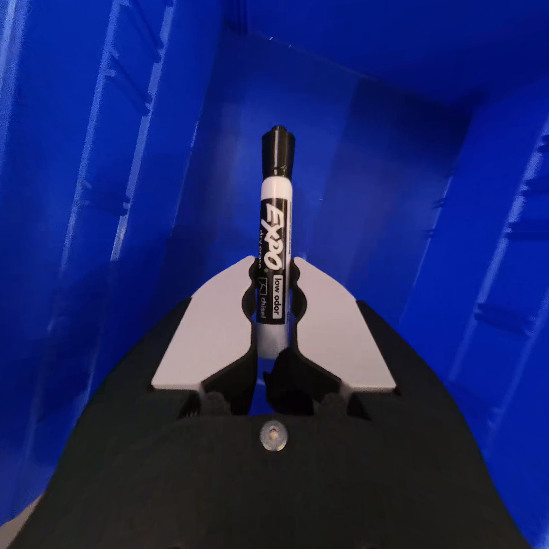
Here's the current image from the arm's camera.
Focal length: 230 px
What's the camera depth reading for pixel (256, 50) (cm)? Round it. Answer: ~15 cm
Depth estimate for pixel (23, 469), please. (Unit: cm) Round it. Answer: ~10 cm
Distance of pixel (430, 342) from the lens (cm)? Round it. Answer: ~15 cm
